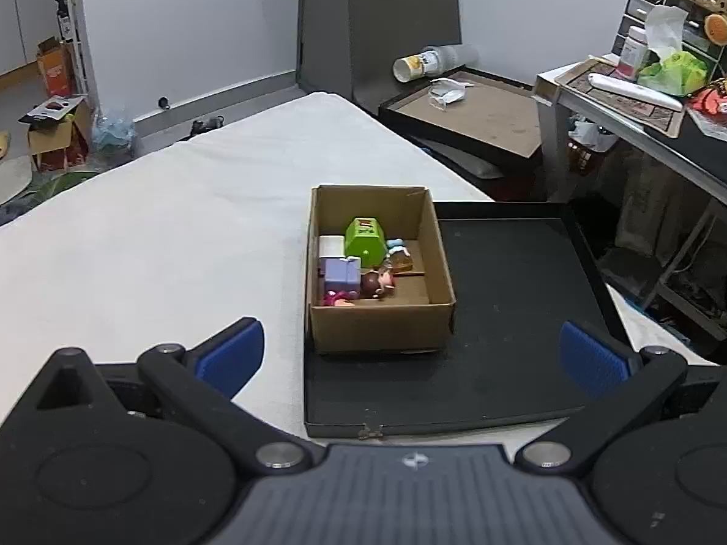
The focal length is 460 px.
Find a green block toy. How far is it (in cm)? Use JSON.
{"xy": [365, 237], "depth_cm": 55.7}
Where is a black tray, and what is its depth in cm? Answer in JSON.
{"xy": [517, 295], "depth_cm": 59.4}
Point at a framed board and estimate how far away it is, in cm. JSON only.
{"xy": [474, 108], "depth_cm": 103.9}
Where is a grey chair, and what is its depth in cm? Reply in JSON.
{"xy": [401, 13], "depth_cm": 105.4}
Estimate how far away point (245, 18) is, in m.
1.580
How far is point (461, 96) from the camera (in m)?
1.036
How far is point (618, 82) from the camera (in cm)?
63.1
